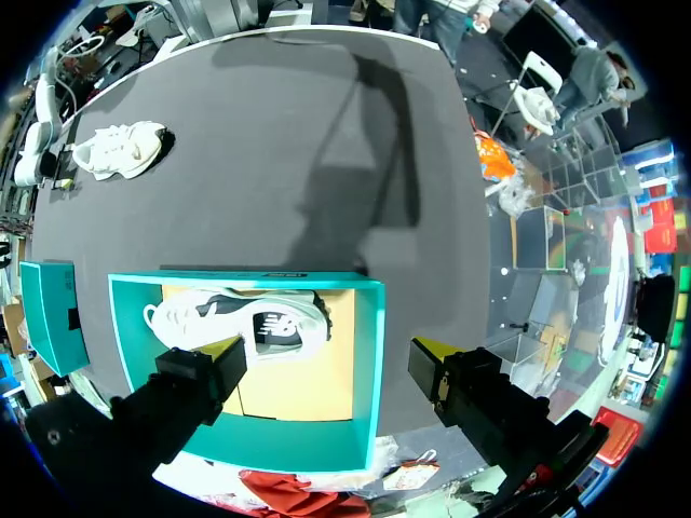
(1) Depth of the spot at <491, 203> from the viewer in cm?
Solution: 124.3 cm
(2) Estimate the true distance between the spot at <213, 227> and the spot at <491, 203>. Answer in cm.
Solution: 156.1 cm
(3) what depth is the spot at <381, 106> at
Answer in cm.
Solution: 37.5 cm
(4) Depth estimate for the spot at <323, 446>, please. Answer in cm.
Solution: 28.6 cm
